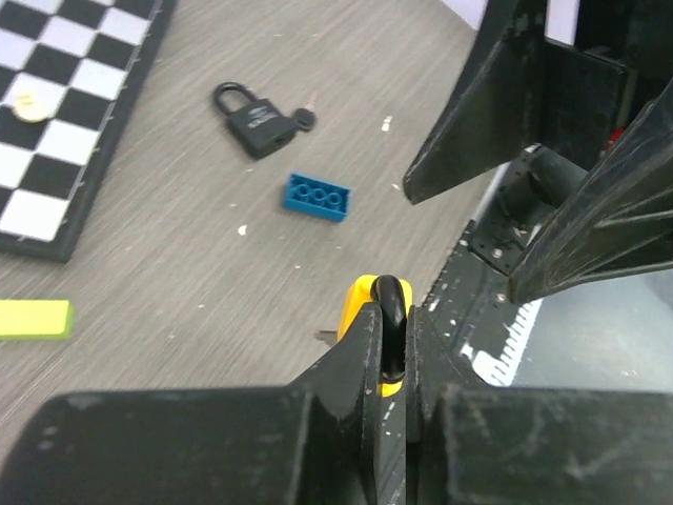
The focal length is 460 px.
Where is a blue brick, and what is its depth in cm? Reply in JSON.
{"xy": [317, 199], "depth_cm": 46.0}
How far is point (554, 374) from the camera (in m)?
0.528
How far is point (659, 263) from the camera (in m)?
0.160
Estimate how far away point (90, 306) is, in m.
0.360
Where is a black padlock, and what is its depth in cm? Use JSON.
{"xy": [261, 128], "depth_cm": 46.0}
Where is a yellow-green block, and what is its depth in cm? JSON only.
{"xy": [14, 320], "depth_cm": 31.7}
